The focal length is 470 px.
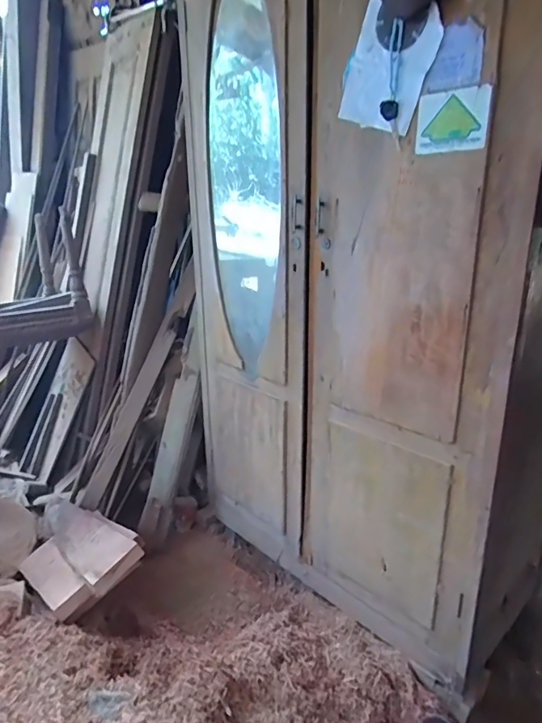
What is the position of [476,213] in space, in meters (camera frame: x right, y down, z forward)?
(0.347, -0.251, 0.802)

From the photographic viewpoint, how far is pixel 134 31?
212.6 centimetres

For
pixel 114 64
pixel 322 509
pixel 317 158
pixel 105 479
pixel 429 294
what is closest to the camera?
pixel 429 294

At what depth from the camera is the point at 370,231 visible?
996 mm

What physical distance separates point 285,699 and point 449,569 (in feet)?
1.539

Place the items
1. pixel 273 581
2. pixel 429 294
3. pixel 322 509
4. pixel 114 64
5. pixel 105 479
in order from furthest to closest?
pixel 114 64
pixel 105 479
pixel 273 581
pixel 322 509
pixel 429 294

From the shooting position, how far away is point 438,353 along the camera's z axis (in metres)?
0.929

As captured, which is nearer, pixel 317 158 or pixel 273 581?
pixel 317 158

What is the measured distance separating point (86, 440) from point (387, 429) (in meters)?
1.486

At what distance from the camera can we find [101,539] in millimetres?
1278

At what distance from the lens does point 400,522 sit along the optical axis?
110.9 centimetres

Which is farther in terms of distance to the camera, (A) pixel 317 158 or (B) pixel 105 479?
(B) pixel 105 479

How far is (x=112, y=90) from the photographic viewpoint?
232.3cm

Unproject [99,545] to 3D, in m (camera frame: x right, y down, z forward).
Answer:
(-0.448, 0.480, 1.238)

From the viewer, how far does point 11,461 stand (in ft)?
7.589

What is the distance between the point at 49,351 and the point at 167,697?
6.032ft

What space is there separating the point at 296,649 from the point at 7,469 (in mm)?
1720

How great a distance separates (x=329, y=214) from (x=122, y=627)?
48.63 inches

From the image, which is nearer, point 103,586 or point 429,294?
point 429,294

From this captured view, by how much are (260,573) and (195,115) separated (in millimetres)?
1471

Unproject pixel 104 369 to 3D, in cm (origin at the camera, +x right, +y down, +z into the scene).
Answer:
(-72.4, 3.7, 206.7)

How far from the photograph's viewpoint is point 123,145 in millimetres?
2133

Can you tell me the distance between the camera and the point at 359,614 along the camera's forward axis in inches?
50.14
